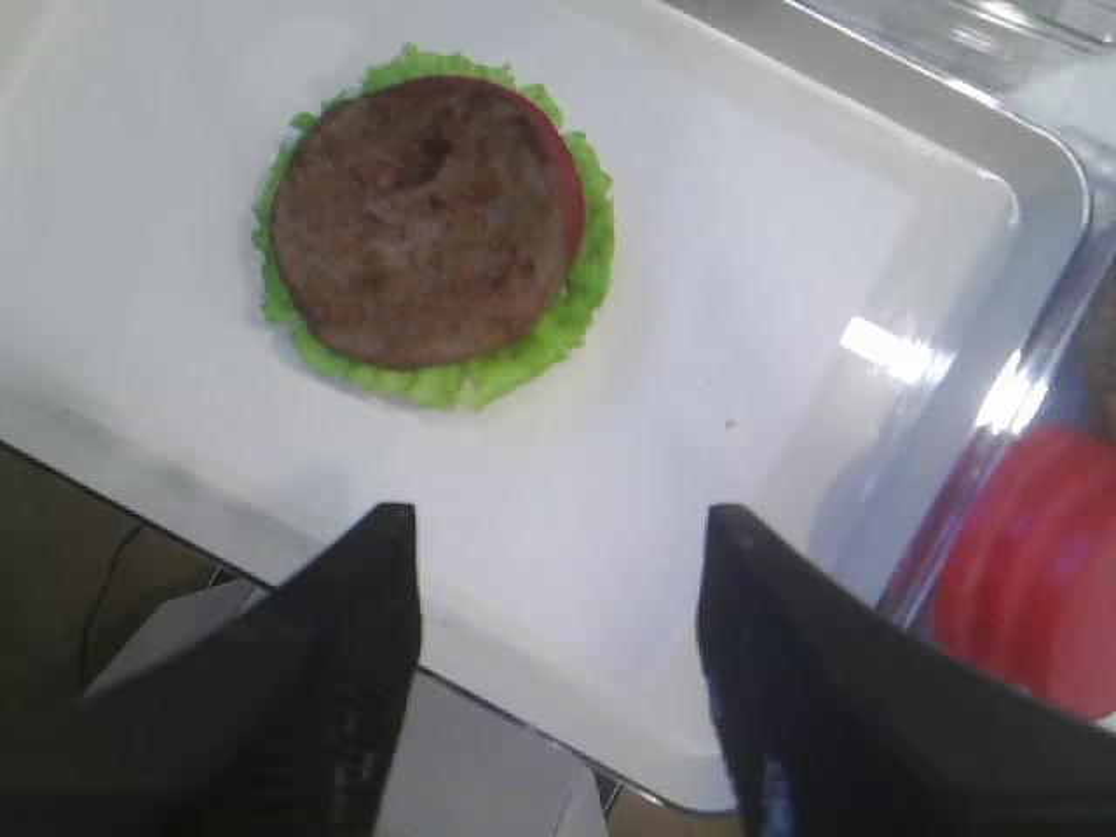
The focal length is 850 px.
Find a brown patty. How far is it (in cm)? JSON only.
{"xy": [421, 225], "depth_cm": 25.9}
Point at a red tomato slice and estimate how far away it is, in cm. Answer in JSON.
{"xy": [1036, 452], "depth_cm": 25.1}
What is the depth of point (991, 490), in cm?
24.7
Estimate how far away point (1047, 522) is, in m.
0.25
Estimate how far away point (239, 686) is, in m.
0.07
